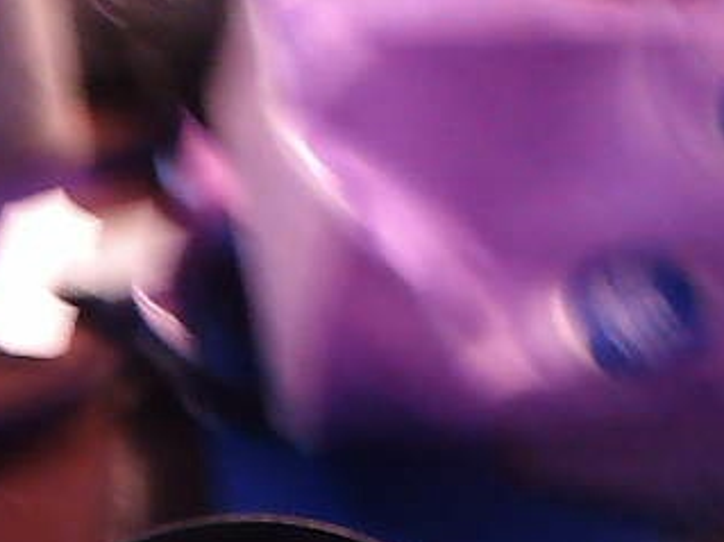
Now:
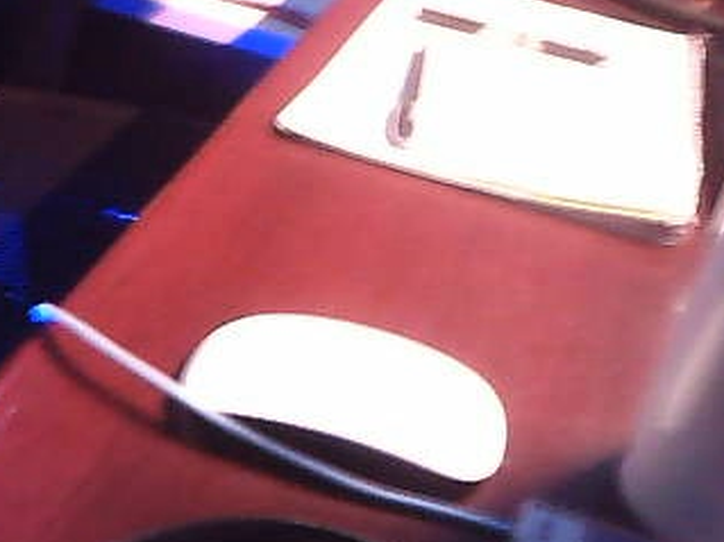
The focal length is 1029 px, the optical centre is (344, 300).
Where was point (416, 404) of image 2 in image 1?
out of view
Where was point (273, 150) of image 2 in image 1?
out of view
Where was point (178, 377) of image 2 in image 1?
out of view
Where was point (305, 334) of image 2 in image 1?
out of view
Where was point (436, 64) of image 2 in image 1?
out of view
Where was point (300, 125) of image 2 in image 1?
out of view
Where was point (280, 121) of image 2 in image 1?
out of view
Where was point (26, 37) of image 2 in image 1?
out of view
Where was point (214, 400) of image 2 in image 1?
out of view
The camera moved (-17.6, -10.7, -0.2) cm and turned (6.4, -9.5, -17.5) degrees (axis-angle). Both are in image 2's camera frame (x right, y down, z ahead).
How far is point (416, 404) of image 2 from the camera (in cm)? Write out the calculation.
In image 1: out of view, so can't triangulate
Depth by eye ≈ 36.8 cm
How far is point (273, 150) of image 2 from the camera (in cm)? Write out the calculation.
In image 1: out of view, so can't triangulate
Depth by eye ≈ 53.0 cm
